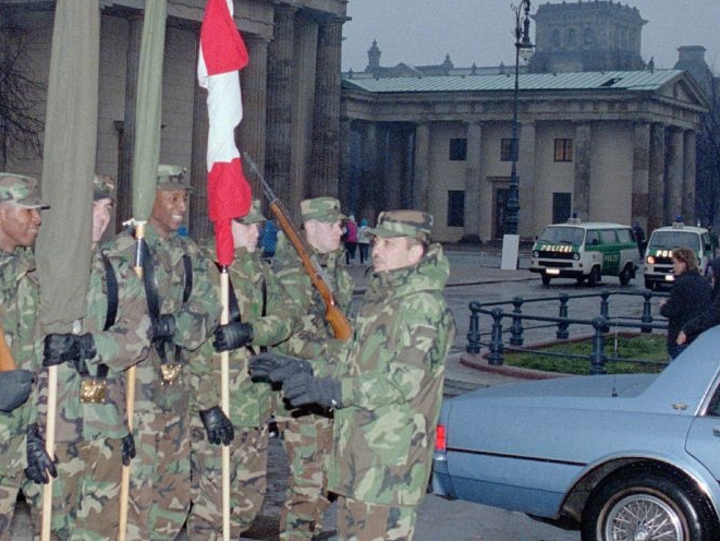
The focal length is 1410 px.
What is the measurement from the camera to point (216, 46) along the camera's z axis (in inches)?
273

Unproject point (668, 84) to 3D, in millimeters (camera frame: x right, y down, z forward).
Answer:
(15061, -9117, 69933)

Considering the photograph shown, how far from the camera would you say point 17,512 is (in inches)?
353

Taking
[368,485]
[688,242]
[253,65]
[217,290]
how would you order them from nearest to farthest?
[368,485]
[217,290]
[688,242]
[253,65]

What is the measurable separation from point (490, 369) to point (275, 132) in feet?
118

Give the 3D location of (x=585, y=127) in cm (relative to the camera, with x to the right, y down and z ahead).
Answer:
(1097, -701, 6954)

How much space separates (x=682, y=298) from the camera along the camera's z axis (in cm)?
1233

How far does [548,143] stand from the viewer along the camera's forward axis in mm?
70788

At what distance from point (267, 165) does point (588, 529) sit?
45.4 meters

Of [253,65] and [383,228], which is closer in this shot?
[383,228]

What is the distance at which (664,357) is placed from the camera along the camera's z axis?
19.2 m

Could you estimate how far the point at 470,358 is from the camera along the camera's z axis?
18.2 metres

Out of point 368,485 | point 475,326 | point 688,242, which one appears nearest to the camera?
point 368,485

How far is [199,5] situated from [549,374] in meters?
26.4

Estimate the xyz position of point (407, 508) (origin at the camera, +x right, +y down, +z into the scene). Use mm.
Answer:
(180, 907, 5480)

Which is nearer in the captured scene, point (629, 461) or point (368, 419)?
point (368, 419)

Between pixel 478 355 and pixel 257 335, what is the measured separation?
468 inches

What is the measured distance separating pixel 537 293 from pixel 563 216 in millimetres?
36026

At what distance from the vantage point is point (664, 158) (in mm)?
72384

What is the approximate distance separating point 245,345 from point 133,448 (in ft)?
2.82

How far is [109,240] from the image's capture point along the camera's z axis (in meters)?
6.35

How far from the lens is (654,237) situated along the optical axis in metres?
41.8
